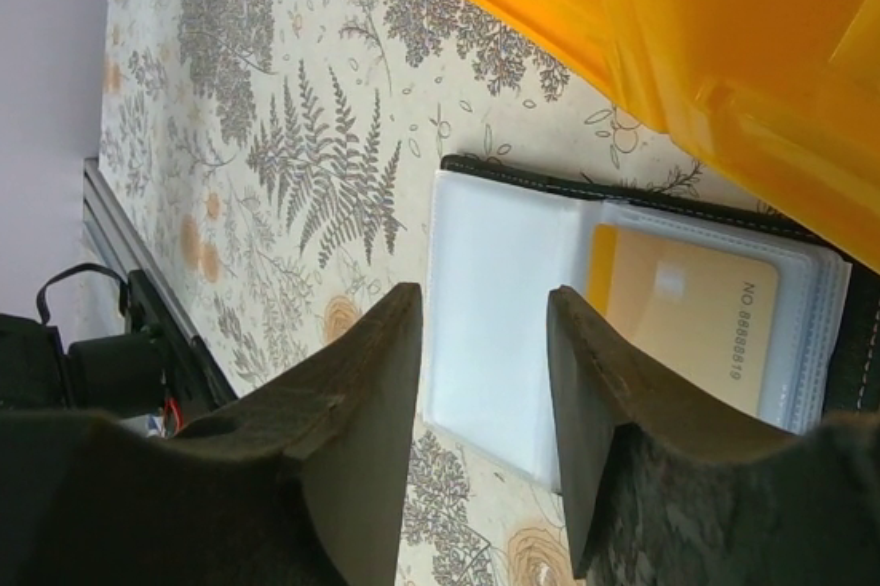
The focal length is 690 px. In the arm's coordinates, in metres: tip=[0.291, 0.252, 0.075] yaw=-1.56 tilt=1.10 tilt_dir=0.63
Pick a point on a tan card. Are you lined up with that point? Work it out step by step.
Tan card: pixel (685, 294)
Spot straight below the gripper: (646, 272)
Offset right in the image ≈ 0.012 m
Offset up in the image ≈ -0.005 m
Image right, in the arm's axes = (cos(yaw), sin(yaw)) = (cos(-1.56), sin(-1.56)) = (0.011, -1.000)
Image up, in the arm's axes = (-sin(yaw), cos(yaw)) = (1.000, 0.011)
Move = offset right · image right + offset up · image up = 0.012 · (0.011, -1.000) + (-0.005) · (1.000, 0.011) = (-0.005, -0.012) m
New position = tip + move = (0.291, 0.252) + (-0.005, -0.012) = (0.286, 0.240) m
Length of the move = √((-0.005)² + (-0.012)²) = 0.013 m
Lined up (within 0.02 m)? 0.013 < 0.02, so yes
